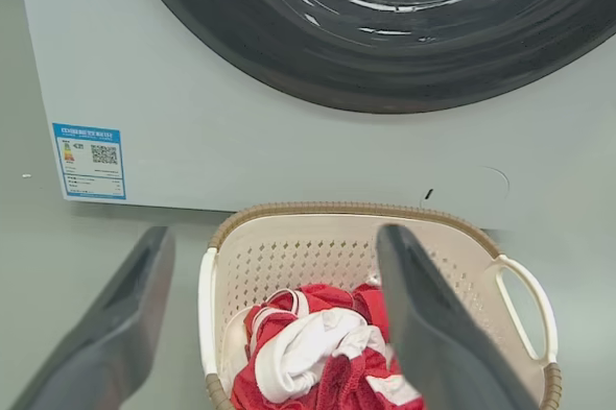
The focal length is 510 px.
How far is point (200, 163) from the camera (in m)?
0.581
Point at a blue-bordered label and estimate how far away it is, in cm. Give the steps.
Position in the image: (88, 145)
Opposite edges: (58, 164), (122, 158)
Size in pixels = √((122 − 58)² + (164 − 158)²) = 64 px
Actual size ≈ 7.4 cm
Depth = focal length × actual size ÷ size in pixels = 510 × 7.4 ÷ 64 = 59.0 cm
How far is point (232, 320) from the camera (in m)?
0.528
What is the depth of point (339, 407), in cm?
44.5
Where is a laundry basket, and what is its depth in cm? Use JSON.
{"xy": [287, 244], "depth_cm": 52.2}
